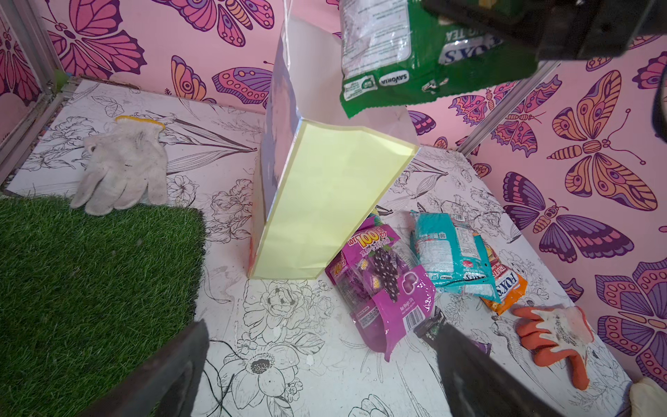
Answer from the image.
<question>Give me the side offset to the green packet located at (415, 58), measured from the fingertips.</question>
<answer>right by 7.2 centimetres</answer>
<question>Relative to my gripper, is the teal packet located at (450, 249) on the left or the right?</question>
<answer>right</answer>
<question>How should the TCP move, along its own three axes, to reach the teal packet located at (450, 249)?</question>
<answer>right by 25.9 centimetres, down by 19.1 centimetres, forward by 30.5 centimetres</answer>
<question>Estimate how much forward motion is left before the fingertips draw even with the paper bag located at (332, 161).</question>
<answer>12.7 centimetres</answer>
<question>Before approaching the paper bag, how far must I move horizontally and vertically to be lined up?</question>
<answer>right by 1.2 centimetres, up by 3.0 centimetres</answer>
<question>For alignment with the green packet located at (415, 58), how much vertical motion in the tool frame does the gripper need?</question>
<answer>up by 10.0 centimetres</answer>
